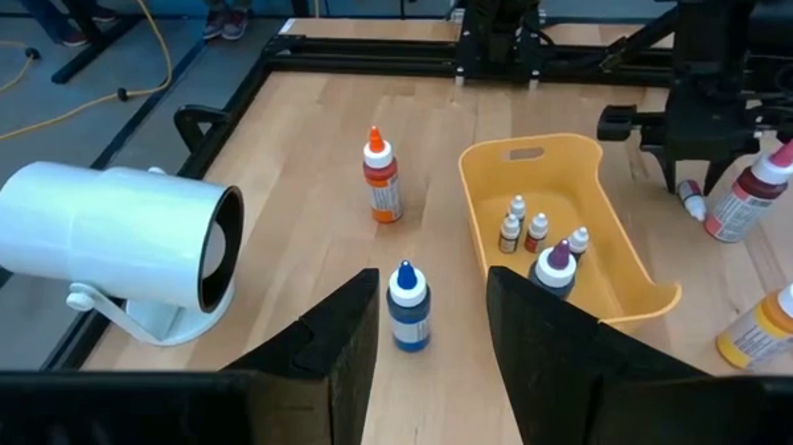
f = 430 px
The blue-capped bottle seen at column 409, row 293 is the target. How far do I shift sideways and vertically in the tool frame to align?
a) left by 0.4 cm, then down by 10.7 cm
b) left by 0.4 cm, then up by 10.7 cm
a
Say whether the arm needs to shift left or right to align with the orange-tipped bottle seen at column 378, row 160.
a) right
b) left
b
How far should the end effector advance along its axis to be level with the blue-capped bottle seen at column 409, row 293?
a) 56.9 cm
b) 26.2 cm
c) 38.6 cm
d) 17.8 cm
d
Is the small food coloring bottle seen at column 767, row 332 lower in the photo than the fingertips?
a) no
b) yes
b
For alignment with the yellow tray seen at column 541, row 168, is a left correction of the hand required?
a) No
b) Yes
a
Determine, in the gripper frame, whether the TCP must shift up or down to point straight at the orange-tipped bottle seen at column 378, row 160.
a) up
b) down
b
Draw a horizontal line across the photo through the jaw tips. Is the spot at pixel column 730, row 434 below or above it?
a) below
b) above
a
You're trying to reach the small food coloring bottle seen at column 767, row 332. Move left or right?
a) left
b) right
b
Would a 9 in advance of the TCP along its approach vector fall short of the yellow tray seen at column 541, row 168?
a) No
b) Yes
b
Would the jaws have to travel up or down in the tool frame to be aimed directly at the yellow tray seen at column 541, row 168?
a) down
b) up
a
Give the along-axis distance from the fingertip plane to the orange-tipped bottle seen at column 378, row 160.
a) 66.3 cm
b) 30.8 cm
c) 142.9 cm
b
